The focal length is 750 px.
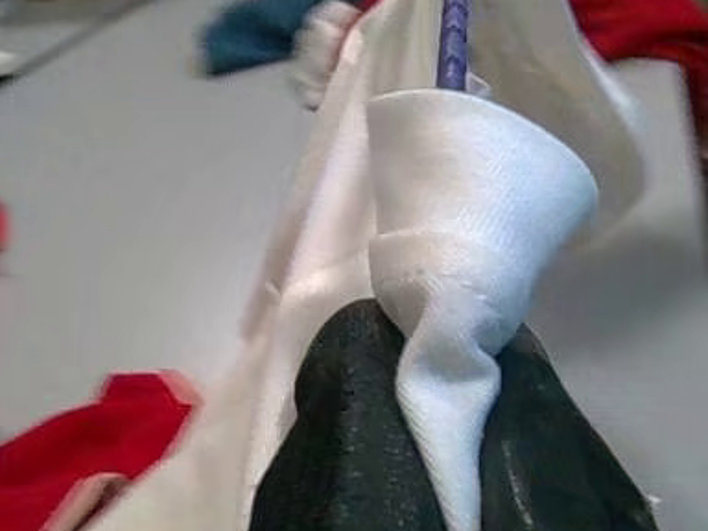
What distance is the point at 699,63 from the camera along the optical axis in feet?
2.15

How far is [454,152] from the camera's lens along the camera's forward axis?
0.08 meters

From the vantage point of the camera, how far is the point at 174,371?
38.7 cm

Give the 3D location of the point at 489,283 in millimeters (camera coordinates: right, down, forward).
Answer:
(13, 2, 70)

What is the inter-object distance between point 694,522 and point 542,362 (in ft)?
0.80

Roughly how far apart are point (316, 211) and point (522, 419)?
79mm

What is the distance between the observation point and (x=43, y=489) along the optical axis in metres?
0.30

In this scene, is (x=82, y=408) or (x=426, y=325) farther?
(x=82, y=408)

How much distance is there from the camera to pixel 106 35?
945 mm

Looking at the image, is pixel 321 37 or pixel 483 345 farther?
pixel 321 37

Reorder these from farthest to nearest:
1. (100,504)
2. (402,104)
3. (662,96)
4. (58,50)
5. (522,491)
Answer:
(58,50)
(662,96)
(100,504)
(402,104)
(522,491)

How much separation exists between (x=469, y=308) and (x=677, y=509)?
254mm

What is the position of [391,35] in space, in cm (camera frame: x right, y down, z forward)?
(0.8, -4.7, 15.4)

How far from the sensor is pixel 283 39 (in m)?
0.78

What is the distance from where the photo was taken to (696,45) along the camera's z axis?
0.66 meters

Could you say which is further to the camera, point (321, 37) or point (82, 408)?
point (321, 37)

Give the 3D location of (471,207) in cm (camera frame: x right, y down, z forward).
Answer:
(1.1, -0.6, 7.3)

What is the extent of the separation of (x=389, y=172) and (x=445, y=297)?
2.0 cm

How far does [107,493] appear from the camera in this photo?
0.29 metres

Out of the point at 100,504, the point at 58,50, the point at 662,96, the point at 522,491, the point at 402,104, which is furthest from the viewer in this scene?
the point at 58,50

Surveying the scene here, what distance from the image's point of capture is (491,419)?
66 mm
